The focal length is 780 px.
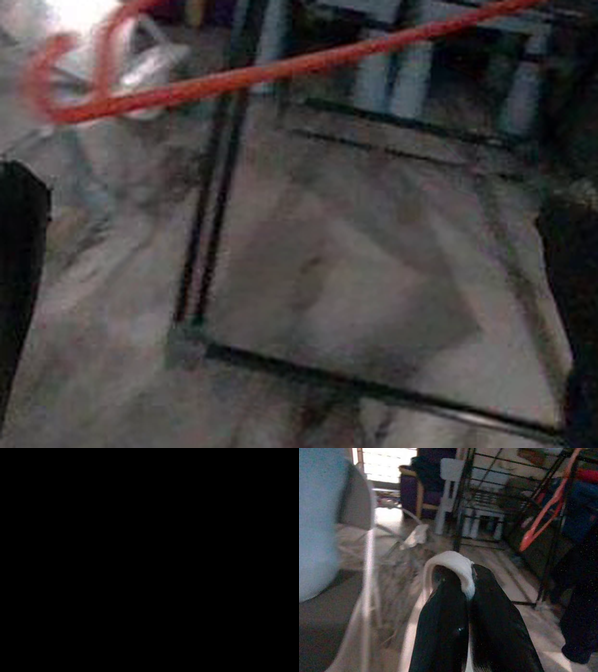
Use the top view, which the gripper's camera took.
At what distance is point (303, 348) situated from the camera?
107.4cm

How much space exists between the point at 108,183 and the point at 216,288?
0.29 m

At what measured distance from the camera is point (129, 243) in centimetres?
117.6

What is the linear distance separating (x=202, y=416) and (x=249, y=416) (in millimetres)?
57

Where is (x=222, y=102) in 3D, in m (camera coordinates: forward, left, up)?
(0.888, 0.089, 0.139)

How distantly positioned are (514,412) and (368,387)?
20.6cm

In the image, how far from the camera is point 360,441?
96.9 centimetres

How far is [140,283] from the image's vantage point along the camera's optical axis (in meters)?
1.11

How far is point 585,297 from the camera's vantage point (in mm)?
99

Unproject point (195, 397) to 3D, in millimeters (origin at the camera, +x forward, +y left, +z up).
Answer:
(971, 129, -213)

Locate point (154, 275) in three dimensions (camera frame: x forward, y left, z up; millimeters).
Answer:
(1129, 210, -75)

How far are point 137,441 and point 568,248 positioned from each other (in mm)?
869

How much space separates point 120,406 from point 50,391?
0.284 ft

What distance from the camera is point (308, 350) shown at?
107.3cm

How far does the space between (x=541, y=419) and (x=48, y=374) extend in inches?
24.95

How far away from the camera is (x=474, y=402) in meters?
1.06

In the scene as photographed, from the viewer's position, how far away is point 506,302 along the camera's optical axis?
122.6 centimetres

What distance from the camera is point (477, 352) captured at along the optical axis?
1.13 meters
